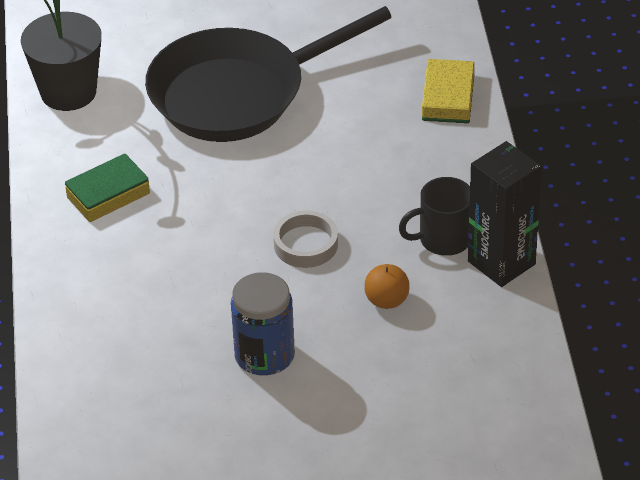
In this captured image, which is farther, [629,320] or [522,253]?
[629,320]

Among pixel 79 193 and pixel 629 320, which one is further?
pixel 629 320

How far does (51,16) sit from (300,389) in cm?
78.0

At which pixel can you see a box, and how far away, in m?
[504,213], 3.100 m

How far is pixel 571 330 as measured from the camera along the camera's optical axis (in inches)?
157.29

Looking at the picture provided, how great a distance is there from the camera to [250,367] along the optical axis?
3.08 m

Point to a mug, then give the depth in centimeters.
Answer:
[441, 216], 319.7 centimeters

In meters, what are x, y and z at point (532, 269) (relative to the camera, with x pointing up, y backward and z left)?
(-0.042, -3.228, -0.303)

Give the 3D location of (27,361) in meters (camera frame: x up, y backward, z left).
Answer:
(-0.168, -3.127, 0.404)

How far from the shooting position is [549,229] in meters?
4.17

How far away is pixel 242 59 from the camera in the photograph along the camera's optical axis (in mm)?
3559

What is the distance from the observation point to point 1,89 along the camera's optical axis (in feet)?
14.72

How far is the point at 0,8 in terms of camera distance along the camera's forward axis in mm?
4664

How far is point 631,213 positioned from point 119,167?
4.001 feet

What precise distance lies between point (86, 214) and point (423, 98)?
0.55 meters

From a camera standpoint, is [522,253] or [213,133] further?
[213,133]

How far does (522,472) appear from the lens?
116.88 inches

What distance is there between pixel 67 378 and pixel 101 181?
358 millimetres

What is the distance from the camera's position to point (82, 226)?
331.1 centimetres
